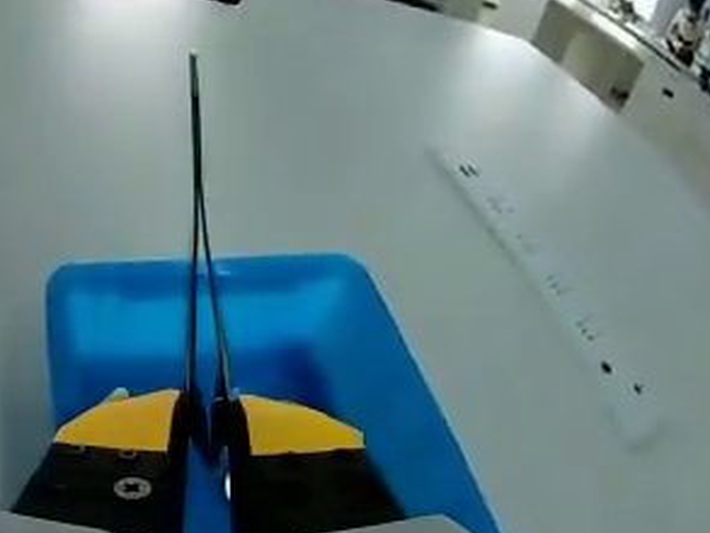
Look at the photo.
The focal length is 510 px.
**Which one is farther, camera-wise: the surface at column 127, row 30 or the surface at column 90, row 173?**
the surface at column 127, row 30

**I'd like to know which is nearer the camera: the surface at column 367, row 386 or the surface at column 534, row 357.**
the surface at column 367, row 386

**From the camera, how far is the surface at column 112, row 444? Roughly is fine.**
80 millimeters

